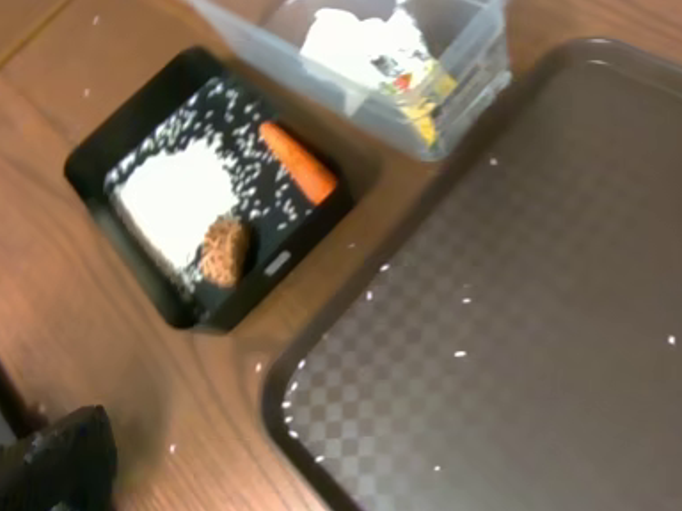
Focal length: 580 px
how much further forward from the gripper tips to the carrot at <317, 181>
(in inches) 14.9in.
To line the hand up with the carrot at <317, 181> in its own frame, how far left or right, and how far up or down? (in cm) 8.3cm to the left, then 8.0cm down.
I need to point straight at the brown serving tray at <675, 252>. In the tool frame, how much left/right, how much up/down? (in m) 0.175m to the right, then 0.098m down.
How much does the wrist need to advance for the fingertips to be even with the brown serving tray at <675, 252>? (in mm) 283mm.
